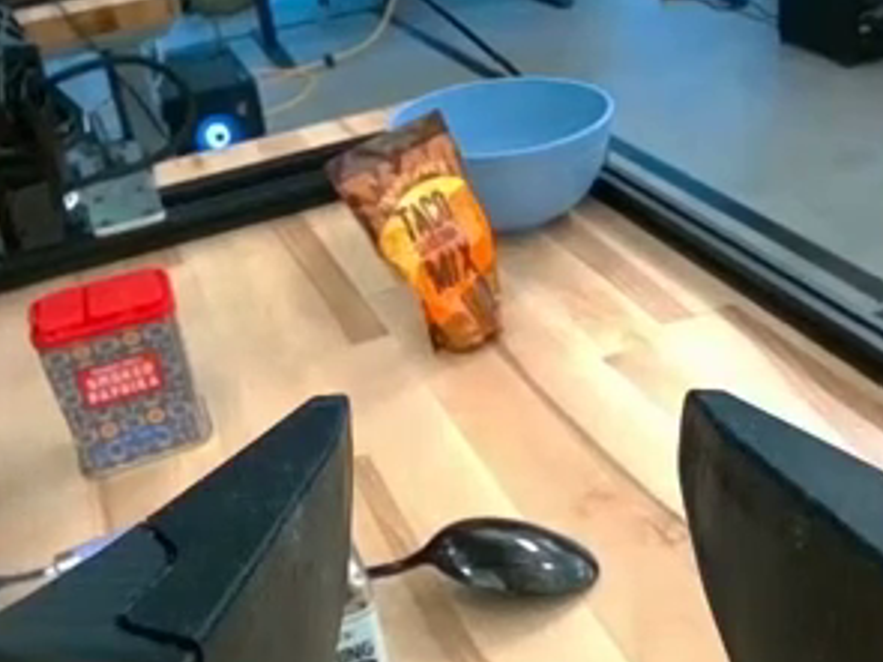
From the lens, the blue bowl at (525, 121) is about 70.3 cm away.
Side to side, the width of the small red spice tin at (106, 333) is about 6.1 cm.
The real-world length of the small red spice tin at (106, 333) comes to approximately 8.7 cm.
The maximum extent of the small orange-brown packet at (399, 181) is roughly 12.2 cm.
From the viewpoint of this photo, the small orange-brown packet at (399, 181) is 51.0 cm away.
